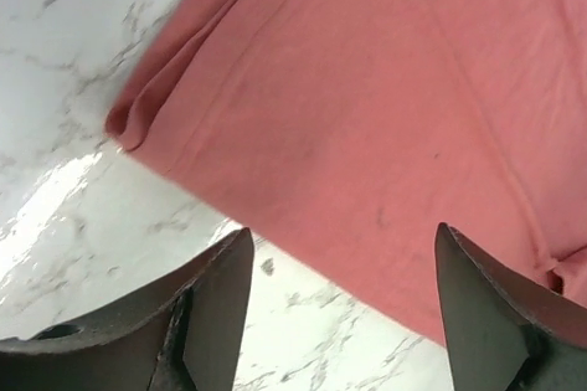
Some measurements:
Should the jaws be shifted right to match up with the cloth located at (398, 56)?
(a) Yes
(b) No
(a)
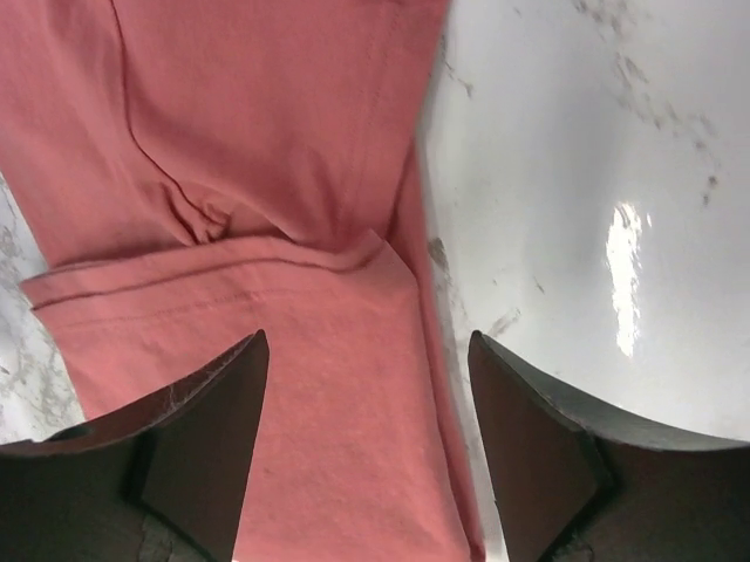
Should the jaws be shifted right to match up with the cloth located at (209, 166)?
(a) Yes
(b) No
(b)
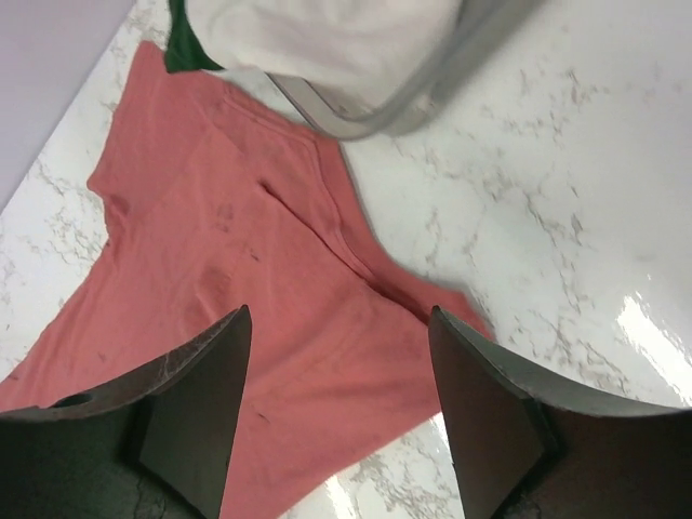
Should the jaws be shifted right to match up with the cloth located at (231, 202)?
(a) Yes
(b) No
(b)
